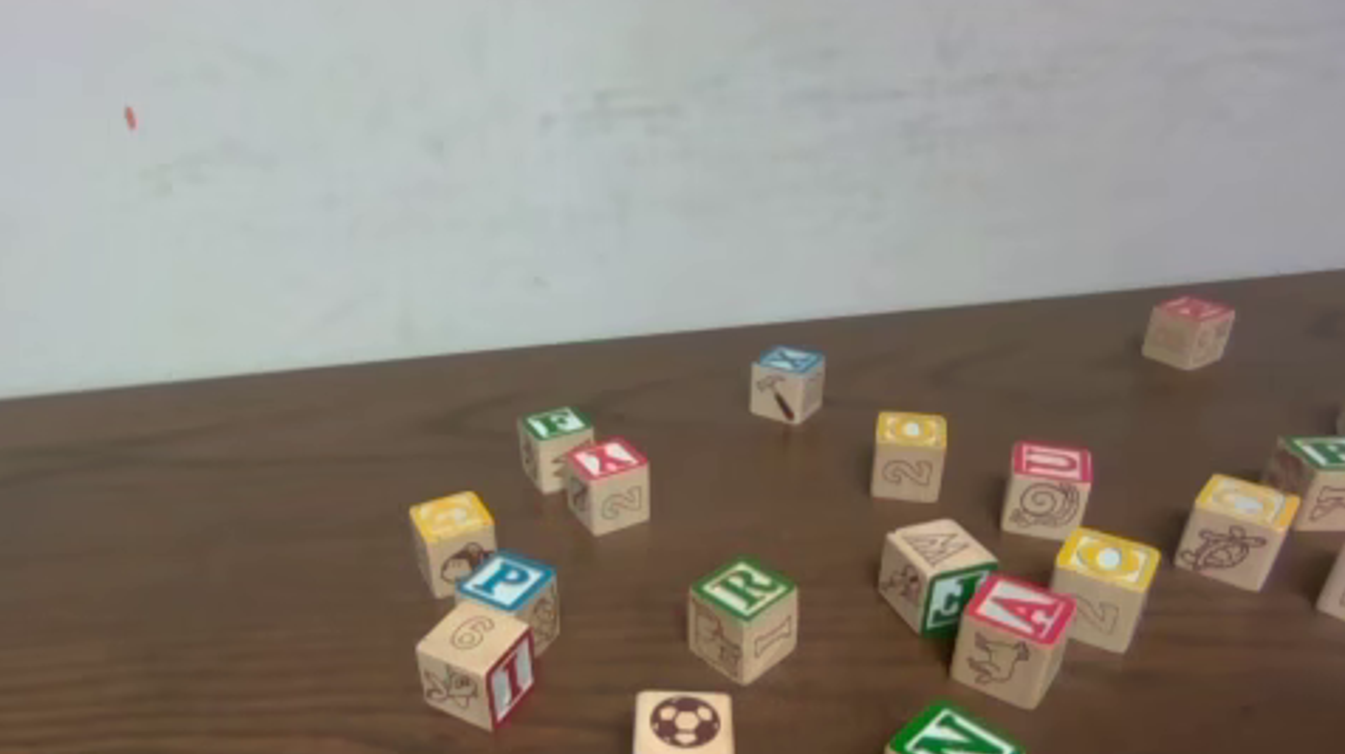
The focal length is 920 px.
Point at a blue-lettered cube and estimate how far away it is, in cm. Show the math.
Position in the image: (512, 585)
Endpoints: (481, 565), (558, 622)
Span in pixels = √((558 − 481)² + (622 − 565)²) = 96 px
True span ≈ 3.7 cm
Depth = focal length × true span ÷ span in pixels = 920 × 3.7 ÷ 96 = 35.5 cm
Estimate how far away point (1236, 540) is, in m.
0.350
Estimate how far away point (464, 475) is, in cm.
48.1
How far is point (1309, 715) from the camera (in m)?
0.302
